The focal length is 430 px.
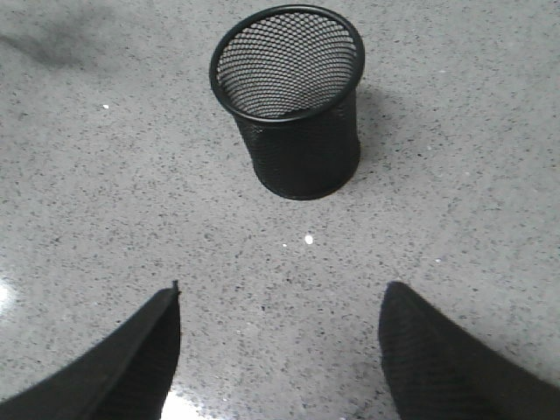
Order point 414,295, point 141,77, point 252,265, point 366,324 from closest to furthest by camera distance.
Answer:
point 414,295
point 366,324
point 252,265
point 141,77

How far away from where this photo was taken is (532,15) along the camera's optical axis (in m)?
0.356

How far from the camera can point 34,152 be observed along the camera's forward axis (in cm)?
37.5

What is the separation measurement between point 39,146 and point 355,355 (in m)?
0.315

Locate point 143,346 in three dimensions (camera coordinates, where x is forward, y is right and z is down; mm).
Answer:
(85, -27, 29)

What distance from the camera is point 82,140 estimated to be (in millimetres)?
372

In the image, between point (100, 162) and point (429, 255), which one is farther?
point (100, 162)

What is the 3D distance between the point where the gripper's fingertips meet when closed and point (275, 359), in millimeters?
160

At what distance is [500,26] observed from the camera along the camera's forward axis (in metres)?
0.356

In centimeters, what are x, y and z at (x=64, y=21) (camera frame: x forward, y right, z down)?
(45.5, -23.0, -18.9)

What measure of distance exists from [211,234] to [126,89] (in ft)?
0.577

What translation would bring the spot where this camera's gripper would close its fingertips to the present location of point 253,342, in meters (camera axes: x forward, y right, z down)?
(0.153, -0.020, 0.057)

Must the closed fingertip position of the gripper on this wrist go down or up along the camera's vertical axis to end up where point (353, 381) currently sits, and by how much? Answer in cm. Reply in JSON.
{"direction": "down", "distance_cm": 7.3}

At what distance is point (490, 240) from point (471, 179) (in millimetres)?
45

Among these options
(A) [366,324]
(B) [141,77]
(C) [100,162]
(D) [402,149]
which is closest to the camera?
(A) [366,324]

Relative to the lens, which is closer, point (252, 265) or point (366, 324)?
point (366, 324)

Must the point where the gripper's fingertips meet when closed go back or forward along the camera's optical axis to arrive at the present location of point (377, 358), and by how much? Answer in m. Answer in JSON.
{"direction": "forward", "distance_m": 0.137}

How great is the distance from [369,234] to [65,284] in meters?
0.219

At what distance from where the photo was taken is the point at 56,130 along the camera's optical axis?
38.3cm

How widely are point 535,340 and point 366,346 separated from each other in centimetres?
9.5

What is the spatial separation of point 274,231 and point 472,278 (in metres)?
0.131

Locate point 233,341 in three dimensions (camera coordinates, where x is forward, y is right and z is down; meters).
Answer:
(0.272, -0.032, 0.089)

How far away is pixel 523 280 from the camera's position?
261mm

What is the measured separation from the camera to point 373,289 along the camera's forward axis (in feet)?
0.897

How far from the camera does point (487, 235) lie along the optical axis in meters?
0.277

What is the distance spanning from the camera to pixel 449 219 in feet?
0.939

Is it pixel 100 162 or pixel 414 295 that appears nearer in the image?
pixel 414 295
